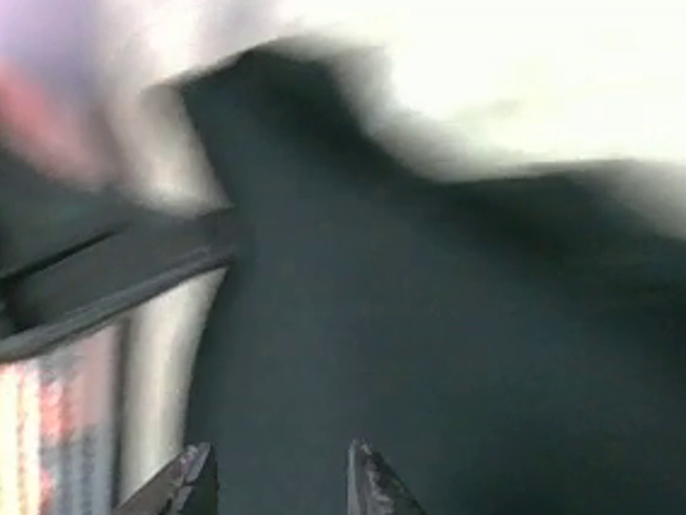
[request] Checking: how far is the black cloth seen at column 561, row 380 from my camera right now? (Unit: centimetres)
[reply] It's roughly 15.5 cm from the lens.
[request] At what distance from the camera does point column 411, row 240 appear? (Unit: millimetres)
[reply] Maybe 202 mm.
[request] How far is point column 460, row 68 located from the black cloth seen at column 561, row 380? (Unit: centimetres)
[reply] Looks like 6.4 cm.
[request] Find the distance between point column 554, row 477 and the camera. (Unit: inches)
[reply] It's 6.2 in away.
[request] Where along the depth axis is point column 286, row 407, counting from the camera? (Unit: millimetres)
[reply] Its depth is about 273 mm.
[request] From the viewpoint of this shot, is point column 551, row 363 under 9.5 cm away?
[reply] no
